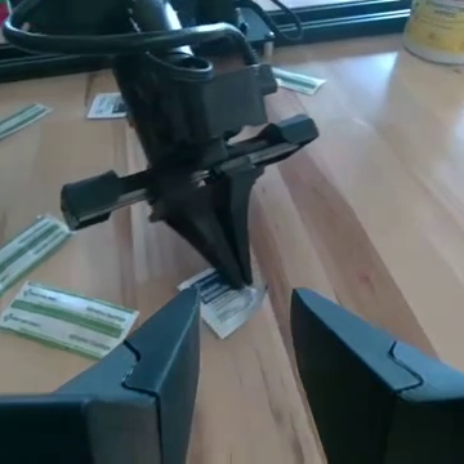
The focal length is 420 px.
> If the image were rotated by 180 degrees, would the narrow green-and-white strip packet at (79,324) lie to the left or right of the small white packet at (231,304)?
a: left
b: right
b
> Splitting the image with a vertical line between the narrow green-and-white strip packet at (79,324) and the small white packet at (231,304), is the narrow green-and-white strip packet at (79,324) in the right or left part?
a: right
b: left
b
